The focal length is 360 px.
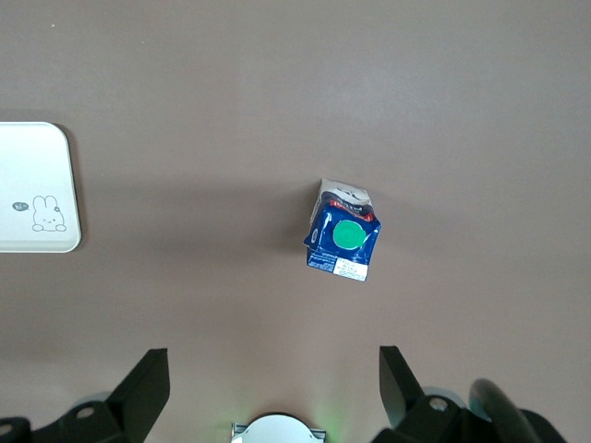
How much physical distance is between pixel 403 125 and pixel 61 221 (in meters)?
0.596

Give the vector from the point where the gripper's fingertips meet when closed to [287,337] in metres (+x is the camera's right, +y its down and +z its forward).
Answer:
(-0.008, 0.151, 0.494)

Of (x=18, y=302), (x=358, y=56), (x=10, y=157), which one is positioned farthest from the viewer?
(x=18, y=302)

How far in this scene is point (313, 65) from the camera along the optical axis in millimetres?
547

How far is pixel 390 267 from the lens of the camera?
2.036 feet

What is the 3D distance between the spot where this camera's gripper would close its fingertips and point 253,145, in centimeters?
45.8

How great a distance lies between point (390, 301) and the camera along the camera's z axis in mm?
636

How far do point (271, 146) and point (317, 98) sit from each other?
0.339 feet

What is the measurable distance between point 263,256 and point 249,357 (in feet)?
0.670

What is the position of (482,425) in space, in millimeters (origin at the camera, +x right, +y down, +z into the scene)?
(53, 58, 102)

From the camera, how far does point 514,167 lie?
574mm

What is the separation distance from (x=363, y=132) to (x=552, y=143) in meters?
0.302

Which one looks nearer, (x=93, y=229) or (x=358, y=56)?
(x=358, y=56)

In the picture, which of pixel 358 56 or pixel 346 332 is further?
pixel 346 332

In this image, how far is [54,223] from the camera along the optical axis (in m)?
0.612

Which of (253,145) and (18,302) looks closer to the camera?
(253,145)

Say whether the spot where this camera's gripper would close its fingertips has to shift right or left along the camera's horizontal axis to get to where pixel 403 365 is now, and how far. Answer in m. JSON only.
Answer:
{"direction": "right", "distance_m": 0.049}

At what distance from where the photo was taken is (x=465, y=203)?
0.591m

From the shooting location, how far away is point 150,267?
632mm

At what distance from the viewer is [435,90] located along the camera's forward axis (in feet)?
1.806

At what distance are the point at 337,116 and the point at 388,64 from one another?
0.109 m

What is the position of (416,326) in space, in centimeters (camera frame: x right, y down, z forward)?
(21.5, 18.7, 64.6)

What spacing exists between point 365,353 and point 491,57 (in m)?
0.537

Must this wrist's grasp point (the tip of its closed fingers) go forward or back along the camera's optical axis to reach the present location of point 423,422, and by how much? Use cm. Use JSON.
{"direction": "back", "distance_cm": 6.7}

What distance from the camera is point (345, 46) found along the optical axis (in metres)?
0.539

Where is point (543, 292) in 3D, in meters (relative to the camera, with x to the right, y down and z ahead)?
(0.433, 0.122, 0.624)

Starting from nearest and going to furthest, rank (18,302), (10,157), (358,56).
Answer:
1. (358,56)
2. (10,157)
3. (18,302)
